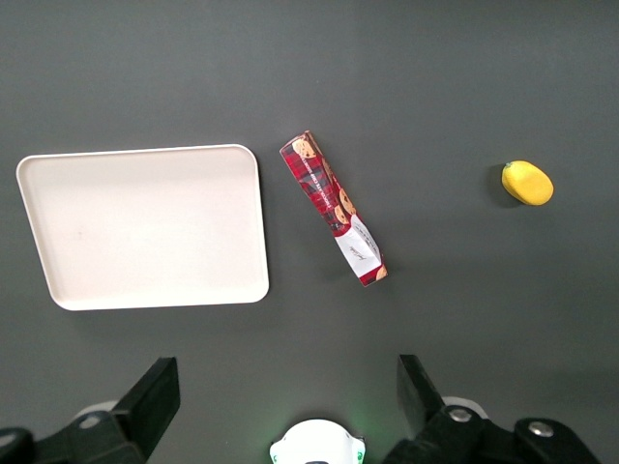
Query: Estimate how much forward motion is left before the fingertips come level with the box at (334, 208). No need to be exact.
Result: 35 cm
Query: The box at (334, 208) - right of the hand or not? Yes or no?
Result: yes
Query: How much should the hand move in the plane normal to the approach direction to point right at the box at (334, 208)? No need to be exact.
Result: right by 4 cm, then up by 3 cm
